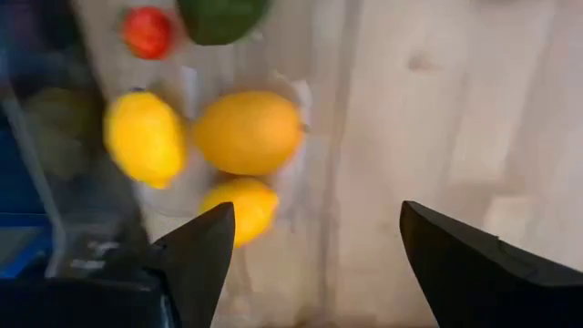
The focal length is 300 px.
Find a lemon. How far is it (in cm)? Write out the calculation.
Location: (253, 199)
Edge pixels: (218, 185), (266, 230)
Span in the image = √((266 − 218)² + (230 − 185)²) = 66 px
Real span ≈ 5.0 cm
Depth = focal length × real span / span in the image = 300 × 5.0 / 66 = 22.7 cm
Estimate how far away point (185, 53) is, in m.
0.217
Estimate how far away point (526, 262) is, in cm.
6.2
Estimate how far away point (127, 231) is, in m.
0.271
